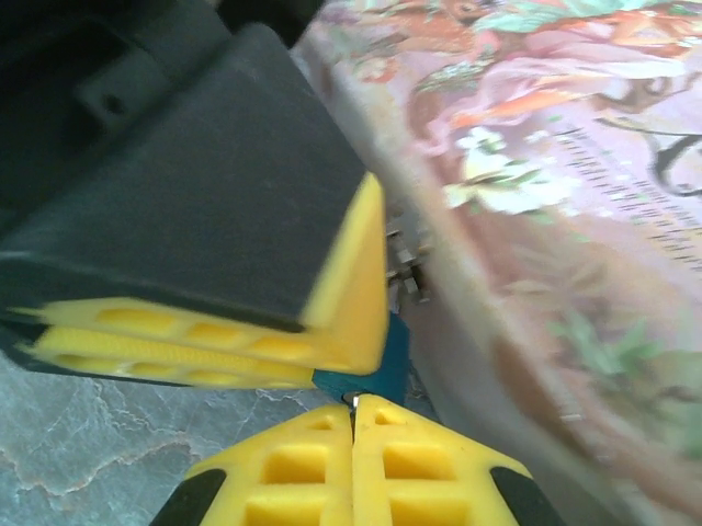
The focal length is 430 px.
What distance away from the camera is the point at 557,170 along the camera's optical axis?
0.120 meters

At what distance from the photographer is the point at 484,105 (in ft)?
0.460

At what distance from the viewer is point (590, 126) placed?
13.2cm

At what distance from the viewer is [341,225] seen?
0.236 feet

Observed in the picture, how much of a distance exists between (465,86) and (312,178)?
0.330ft

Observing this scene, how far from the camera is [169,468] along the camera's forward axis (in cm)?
15.5

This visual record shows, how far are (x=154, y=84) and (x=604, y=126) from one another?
12.8 centimetres

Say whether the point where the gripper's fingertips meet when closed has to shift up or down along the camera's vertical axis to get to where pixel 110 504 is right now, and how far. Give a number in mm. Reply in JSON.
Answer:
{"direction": "down", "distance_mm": 51}

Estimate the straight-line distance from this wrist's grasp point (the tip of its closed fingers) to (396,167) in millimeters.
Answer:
73

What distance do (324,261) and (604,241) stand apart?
76 millimetres

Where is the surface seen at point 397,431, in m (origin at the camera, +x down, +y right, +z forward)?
(0.030, 0.007, 0.076)

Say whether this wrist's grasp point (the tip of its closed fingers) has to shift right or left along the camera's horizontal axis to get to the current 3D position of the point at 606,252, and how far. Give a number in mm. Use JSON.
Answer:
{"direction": "right", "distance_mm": 60}

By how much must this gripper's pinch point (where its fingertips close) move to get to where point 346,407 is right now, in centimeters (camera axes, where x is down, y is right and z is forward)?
(-0.5, -0.2, -0.7)

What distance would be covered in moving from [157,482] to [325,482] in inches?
4.84

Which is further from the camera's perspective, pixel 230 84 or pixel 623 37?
pixel 623 37

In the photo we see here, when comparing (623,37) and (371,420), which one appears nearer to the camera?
(371,420)

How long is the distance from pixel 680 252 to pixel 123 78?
120 millimetres

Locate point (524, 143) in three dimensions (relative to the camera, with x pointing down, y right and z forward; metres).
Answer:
(-0.035, 0.051, 0.128)

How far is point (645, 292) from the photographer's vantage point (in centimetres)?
9.5

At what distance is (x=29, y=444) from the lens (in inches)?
6.40

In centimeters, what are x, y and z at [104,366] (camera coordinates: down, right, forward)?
(2.0, -4.8, 8.1)

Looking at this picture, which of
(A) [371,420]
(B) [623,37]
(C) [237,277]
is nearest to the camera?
(C) [237,277]

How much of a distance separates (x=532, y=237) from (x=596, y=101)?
65mm

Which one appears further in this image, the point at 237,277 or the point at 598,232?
the point at 598,232

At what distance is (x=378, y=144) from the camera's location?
134mm

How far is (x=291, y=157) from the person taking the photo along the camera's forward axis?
69 mm

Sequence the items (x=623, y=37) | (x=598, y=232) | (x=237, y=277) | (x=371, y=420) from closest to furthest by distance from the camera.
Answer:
(x=237, y=277) < (x=371, y=420) < (x=598, y=232) < (x=623, y=37)
